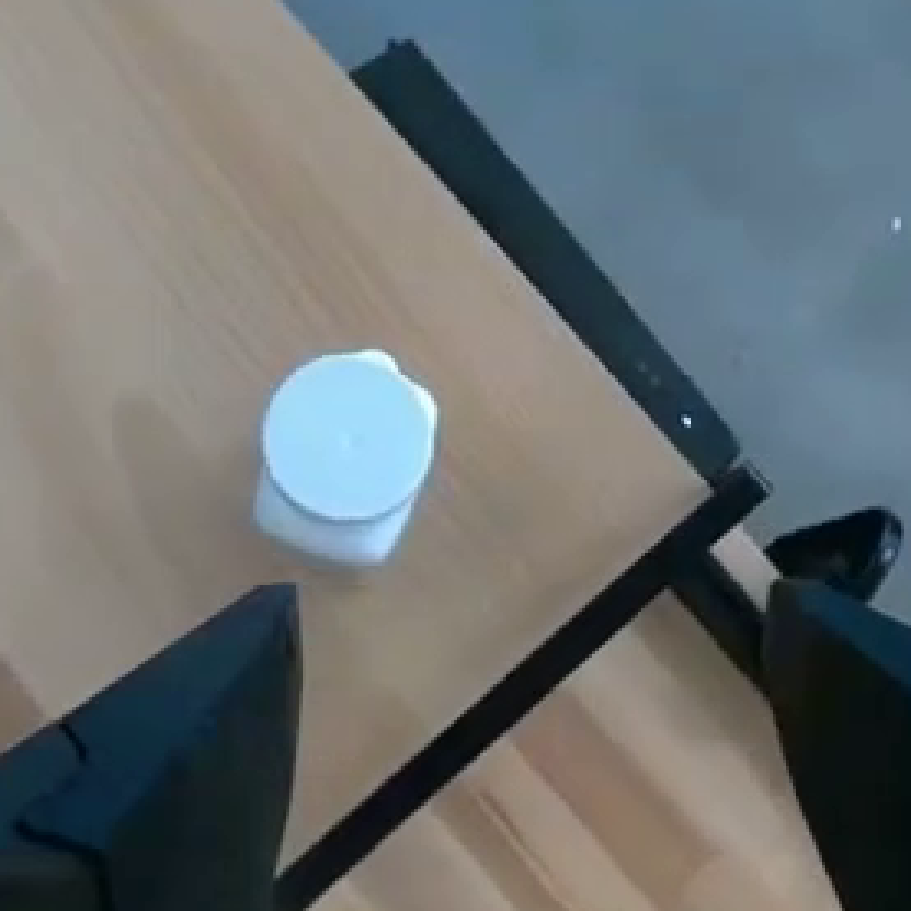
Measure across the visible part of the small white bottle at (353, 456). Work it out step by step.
Physical size: about 3.8 cm
Opposite edges: (265, 421), (421, 483)
Size in pixels = sqrt((421 - 265)^2 + (483 - 421)^2) = 168 px
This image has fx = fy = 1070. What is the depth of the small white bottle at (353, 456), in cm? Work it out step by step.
Distance = focal length * physical size / size in pixels = 1070 * 3.8 / 168 = 24.2 cm
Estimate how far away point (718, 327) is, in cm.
142.8
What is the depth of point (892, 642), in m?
0.089
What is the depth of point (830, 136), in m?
1.506
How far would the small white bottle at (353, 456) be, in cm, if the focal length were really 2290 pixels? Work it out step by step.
Distance = focal length * physical size / size in pixels = 2290 * 3.8 / 168 = 51.8 cm
